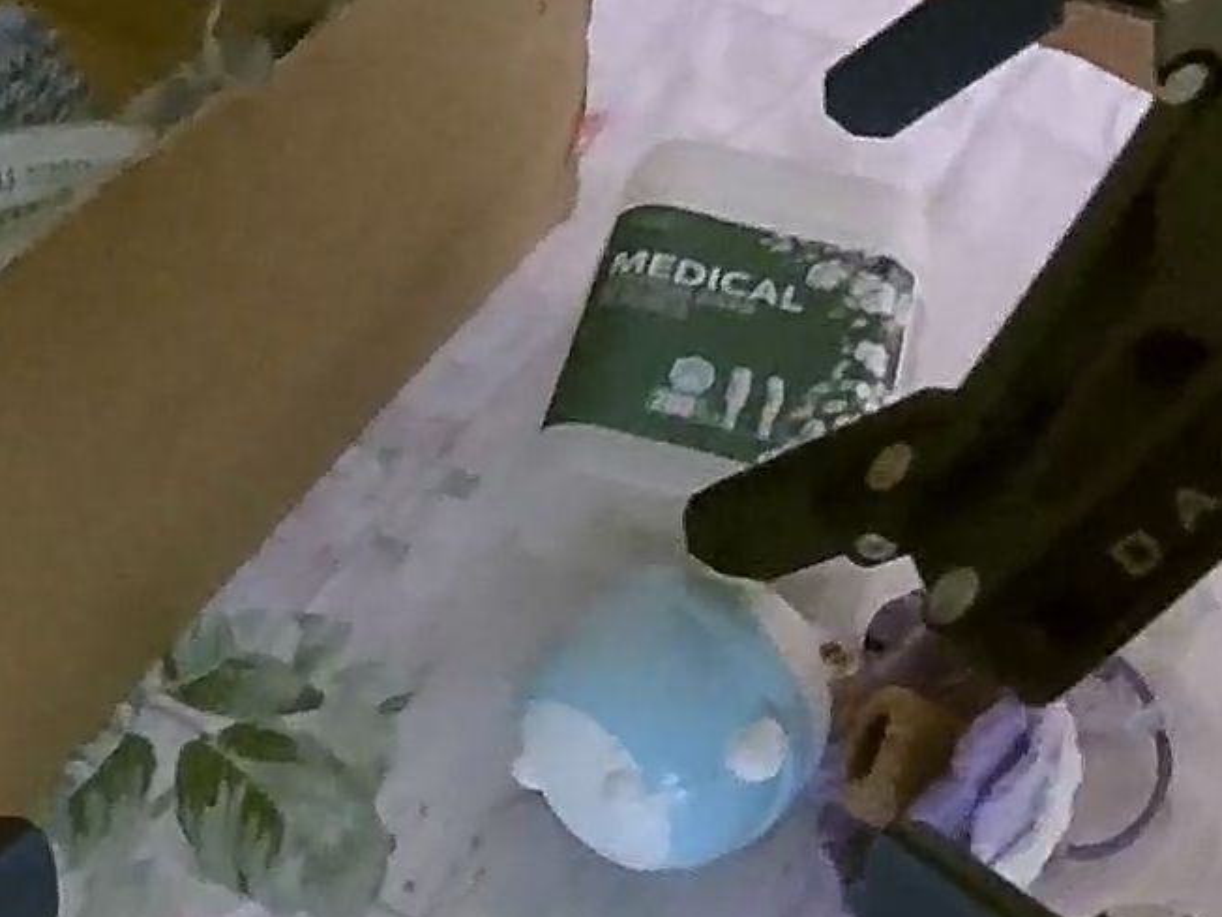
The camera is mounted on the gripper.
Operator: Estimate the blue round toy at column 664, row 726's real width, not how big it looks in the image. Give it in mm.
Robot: 50 mm
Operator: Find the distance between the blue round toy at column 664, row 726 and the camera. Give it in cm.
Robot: 19.9 cm
